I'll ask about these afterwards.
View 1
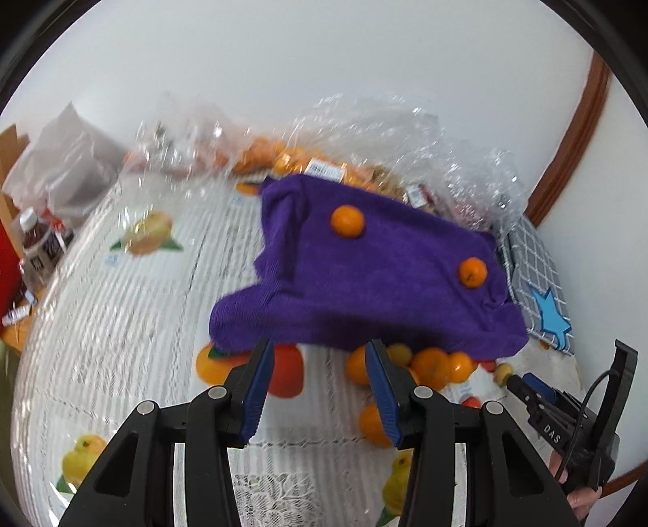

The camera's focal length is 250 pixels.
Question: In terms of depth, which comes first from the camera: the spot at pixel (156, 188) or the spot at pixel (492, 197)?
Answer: spot at pixel (156, 188)

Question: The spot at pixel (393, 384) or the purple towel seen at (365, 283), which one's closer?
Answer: spot at pixel (393, 384)

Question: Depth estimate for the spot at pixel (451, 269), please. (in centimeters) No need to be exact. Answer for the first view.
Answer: 32

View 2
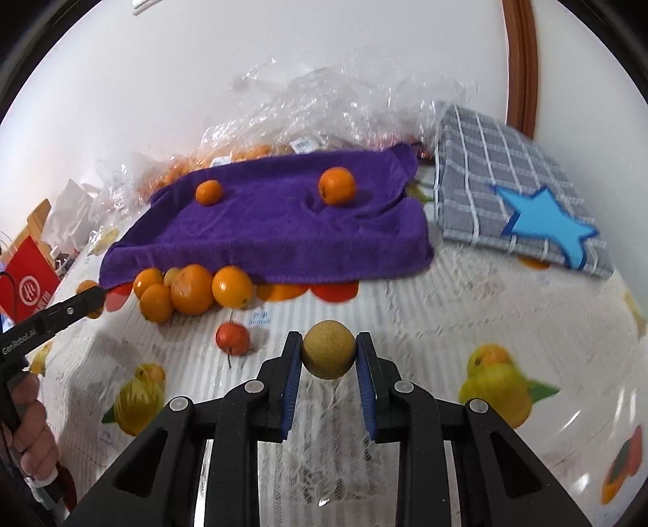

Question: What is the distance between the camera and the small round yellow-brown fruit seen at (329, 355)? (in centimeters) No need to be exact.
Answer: 10

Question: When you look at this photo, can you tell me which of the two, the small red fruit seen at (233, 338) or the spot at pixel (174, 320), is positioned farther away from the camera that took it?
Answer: spot at pixel (174, 320)

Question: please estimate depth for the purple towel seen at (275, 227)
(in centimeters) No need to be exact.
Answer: 25

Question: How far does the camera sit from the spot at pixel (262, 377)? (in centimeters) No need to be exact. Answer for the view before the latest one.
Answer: 9

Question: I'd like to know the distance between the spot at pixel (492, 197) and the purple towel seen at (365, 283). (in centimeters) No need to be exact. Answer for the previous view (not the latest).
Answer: 32

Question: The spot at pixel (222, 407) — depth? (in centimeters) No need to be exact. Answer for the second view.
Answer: 6

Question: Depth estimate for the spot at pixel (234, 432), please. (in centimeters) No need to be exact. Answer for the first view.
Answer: 6

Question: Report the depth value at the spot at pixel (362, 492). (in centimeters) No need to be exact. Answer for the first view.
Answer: 13

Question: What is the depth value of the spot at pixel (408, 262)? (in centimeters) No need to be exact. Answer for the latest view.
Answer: 18

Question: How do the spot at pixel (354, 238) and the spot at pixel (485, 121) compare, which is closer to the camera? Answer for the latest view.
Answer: spot at pixel (354, 238)

